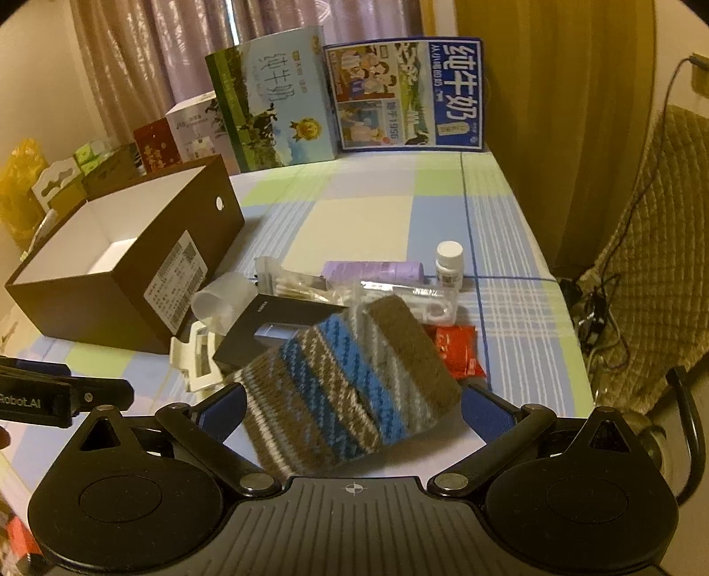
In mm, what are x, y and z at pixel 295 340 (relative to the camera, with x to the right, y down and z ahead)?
(-38, 22, 209)

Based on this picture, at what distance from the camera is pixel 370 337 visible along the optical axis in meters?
0.205

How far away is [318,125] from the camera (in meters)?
0.539

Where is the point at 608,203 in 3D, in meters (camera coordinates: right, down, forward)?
(0.666, -0.269, 0.654)

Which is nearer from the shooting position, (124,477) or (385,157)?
(124,477)

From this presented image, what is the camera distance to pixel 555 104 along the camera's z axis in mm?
518

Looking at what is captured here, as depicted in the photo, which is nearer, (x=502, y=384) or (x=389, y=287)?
(x=502, y=384)

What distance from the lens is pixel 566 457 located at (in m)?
0.057

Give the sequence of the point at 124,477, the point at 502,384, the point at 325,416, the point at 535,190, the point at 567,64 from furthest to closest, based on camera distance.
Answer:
the point at 535,190, the point at 567,64, the point at 502,384, the point at 325,416, the point at 124,477

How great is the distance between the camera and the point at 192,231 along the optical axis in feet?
1.124

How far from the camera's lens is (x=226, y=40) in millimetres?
1048

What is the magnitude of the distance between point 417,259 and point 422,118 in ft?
1.114

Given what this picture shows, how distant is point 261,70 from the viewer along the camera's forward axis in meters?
0.456

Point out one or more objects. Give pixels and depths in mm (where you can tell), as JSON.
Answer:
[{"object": "black box", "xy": [275, 328], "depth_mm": 257}, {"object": "red packet", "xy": [456, 351], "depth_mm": 235}, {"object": "purple tube", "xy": [372, 269], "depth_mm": 326}, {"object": "quilted chair", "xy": [655, 265]}, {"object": "small white bottle", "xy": [448, 263], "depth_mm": 293}, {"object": "open brown box", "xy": [133, 284], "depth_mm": 254}]

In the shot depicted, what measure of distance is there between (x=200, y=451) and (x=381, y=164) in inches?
22.17

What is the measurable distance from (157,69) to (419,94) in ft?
4.886

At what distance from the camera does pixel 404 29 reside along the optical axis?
1.000 metres

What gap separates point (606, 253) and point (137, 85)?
2.184m
